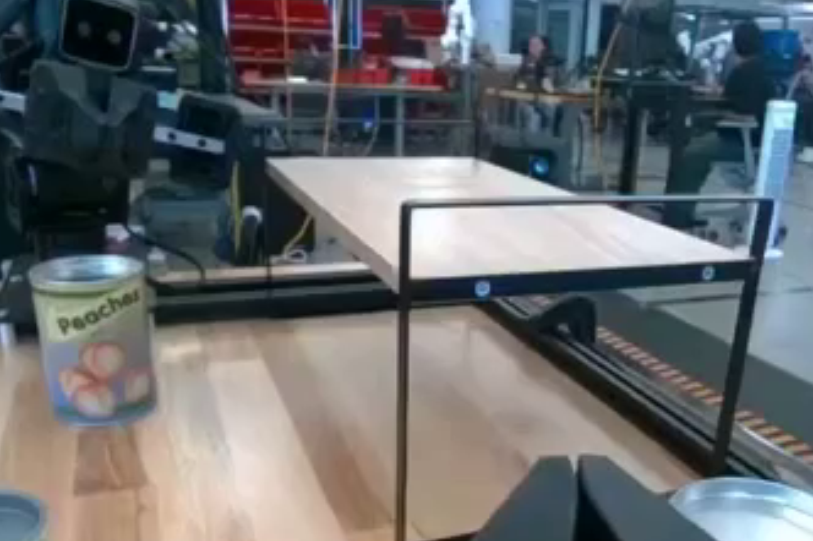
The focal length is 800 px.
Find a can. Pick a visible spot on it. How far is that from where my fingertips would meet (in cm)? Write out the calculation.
Where the fingertips would meet: at (573, 498), depth ≈ 10.9 cm
Can: at (89, 287), depth ≈ 47.7 cm
Forward = object depth - fingertip depth = 47.7 - 10.9 = 36.8 cm
Right of the fingertips ≈ -25.5 cm
Down from the fingertips ≈ -6.3 cm
Total distance = √(forward² + right² + down²) = √(36.8² + (-25.5)² + (-6.3)²) = 45.2 cm
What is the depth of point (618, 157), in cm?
404.5
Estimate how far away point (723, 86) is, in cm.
399.5
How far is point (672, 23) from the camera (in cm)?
395.4
